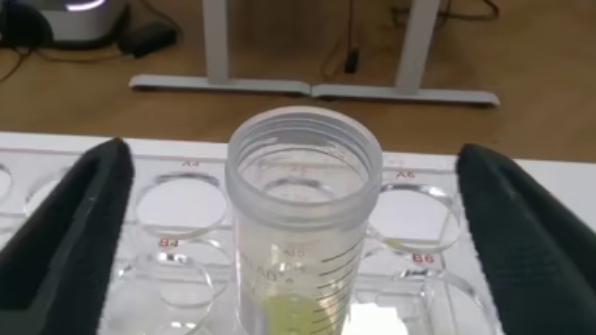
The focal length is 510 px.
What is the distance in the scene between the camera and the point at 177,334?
19.7 cm

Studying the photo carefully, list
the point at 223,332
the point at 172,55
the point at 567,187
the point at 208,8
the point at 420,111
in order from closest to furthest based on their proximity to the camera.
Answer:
the point at 223,332 < the point at 567,187 < the point at 208,8 < the point at 420,111 < the point at 172,55

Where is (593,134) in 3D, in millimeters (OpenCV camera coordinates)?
(875, -97, 1578)

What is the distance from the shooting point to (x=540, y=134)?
1.563 m

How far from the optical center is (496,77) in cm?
181.6

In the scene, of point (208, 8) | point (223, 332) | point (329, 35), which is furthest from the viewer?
point (329, 35)

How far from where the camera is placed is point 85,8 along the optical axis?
1.739m

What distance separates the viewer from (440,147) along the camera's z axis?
148.9 centimetres

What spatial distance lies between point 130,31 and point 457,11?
136.2 cm

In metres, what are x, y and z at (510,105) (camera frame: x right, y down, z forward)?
(0.675, -0.198, 1.678)

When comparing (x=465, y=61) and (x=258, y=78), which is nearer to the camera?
(x=258, y=78)

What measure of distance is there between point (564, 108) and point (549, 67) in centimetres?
27.0

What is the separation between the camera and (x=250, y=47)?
191.0 centimetres

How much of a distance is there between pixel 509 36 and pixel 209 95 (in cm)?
121.9

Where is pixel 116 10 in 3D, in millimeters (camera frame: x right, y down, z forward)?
(-709, -613, 1928)

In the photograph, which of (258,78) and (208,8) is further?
(258,78)

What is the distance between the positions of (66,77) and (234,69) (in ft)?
1.903

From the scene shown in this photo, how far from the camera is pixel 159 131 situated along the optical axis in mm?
1478

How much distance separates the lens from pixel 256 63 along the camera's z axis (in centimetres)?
181.9

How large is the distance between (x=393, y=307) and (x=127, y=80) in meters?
1.646

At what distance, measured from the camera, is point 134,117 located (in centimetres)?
152.4

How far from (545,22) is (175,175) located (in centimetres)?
233.6

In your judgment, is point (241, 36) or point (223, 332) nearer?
point (223, 332)
